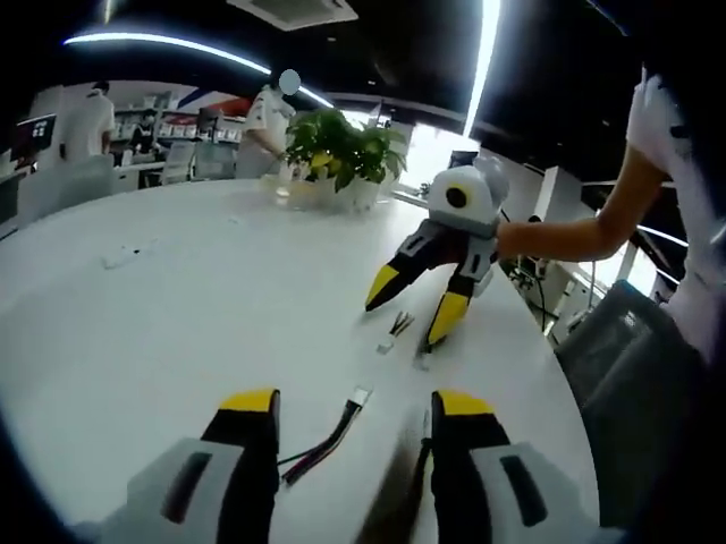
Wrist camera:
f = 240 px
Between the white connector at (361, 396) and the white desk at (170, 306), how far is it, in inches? 7.0 inches
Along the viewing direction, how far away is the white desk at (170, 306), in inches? 6.3 inches
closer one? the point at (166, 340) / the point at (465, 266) The point at (166, 340)
